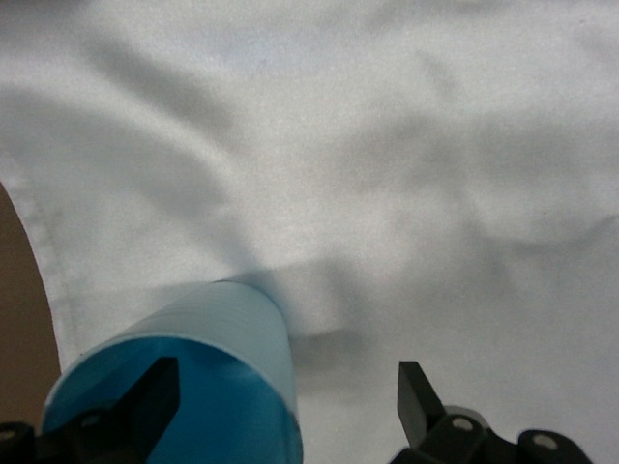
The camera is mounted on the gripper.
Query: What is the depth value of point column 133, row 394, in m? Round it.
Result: Approx. 0.12 m
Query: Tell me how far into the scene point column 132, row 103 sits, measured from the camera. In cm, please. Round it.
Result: Approx. 16 cm
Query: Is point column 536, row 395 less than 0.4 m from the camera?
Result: Yes
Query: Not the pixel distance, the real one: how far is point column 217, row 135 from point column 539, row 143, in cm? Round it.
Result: Approx. 15 cm
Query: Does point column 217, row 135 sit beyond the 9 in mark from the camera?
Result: No
